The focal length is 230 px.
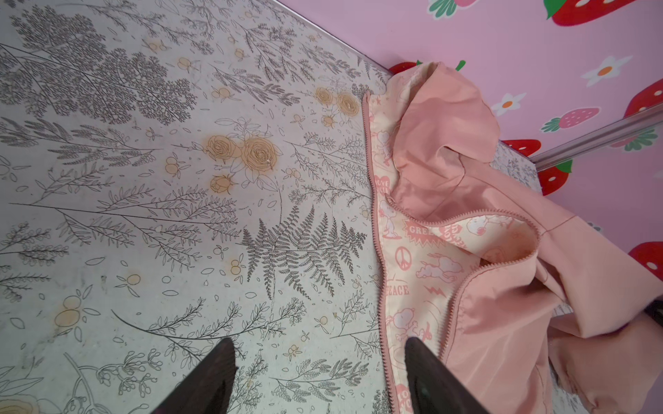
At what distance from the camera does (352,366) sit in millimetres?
254

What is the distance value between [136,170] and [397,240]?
12.11 inches

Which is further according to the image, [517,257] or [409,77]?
[409,77]

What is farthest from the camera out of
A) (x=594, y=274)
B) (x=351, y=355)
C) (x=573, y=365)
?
(x=573, y=365)

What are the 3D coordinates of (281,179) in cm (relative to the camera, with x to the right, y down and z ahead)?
(-4.8, -4.1, 27.2)

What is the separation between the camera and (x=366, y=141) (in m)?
0.352

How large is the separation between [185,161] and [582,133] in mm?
869

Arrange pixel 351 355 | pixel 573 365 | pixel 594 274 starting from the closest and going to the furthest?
pixel 351 355 < pixel 594 274 < pixel 573 365

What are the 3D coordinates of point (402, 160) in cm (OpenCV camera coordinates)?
(12.2, -8.1, 35.3)

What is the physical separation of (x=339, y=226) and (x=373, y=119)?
18.3 centimetres

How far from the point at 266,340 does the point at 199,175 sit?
16.5 cm

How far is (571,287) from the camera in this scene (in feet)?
0.938

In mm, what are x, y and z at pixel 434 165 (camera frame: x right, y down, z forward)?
(161, -69, 331)

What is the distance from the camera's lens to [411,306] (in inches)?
11.86

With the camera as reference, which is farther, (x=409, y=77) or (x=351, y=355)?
(x=409, y=77)

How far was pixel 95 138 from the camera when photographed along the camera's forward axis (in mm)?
201

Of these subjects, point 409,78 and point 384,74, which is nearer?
point 409,78

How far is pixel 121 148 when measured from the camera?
20.8 centimetres

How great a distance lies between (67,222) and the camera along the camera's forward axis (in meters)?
0.179

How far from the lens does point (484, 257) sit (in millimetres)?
318

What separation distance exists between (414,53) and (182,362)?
1.772 feet

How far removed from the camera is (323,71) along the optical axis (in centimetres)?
35.1

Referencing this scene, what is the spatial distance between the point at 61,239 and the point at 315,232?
21.3 centimetres
